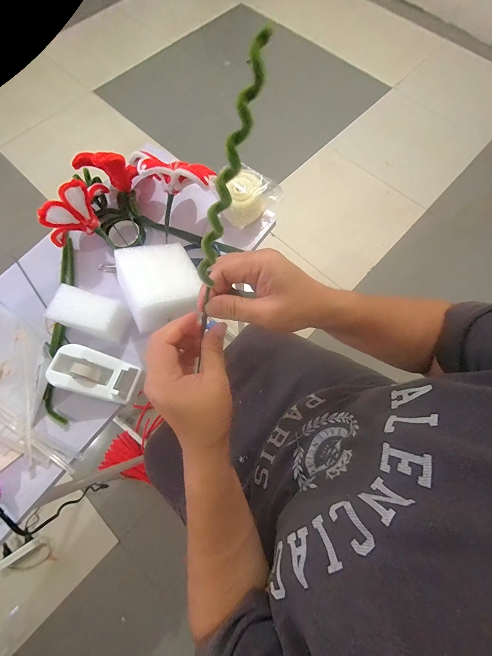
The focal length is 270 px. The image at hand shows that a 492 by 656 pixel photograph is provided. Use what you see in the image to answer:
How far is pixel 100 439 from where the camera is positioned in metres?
0.913

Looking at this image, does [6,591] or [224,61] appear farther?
[224,61]

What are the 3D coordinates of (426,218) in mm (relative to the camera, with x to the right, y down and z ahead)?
(878, -532, 1312)

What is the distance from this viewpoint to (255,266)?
0.222 m

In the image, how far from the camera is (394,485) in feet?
0.677

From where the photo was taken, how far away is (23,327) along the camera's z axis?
0.378m

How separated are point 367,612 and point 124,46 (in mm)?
2637

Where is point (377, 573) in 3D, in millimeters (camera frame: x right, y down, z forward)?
(85, 158, 173)

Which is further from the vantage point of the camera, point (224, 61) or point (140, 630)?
point (224, 61)

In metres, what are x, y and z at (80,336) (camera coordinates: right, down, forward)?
(-0.234, 0.012, 0.382)

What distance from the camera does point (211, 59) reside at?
1359 mm

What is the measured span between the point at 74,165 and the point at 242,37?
1531mm

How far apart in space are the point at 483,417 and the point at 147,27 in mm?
2664

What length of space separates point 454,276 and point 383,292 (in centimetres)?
34.0

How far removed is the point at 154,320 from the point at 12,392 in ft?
0.726

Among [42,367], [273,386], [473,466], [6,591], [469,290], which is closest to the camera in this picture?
[473,466]

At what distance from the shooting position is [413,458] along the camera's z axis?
0.204 meters

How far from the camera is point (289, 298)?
223 mm

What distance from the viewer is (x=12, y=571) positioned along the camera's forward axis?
815 mm

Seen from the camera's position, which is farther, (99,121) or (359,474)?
(99,121)

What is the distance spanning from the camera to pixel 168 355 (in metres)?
0.217

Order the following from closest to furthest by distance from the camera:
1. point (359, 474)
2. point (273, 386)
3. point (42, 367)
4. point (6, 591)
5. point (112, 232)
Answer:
point (359, 474) → point (42, 367) → point (112, 232) → point (273, 386) → point (6, 591)

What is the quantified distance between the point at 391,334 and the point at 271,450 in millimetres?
212
